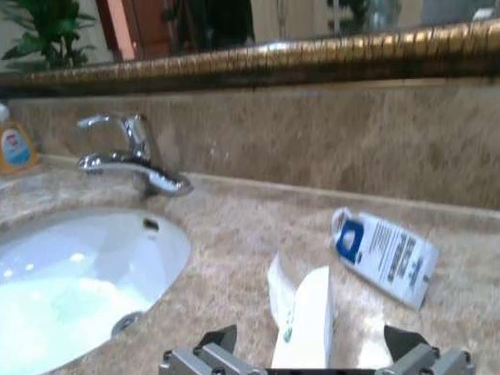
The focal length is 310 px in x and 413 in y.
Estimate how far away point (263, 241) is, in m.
0.427
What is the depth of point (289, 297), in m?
0.283
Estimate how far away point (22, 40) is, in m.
0.974
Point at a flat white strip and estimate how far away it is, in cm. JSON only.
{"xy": [303, 314], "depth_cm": 25.5}
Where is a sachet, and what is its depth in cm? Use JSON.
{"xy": [388, 254], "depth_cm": 32.1}
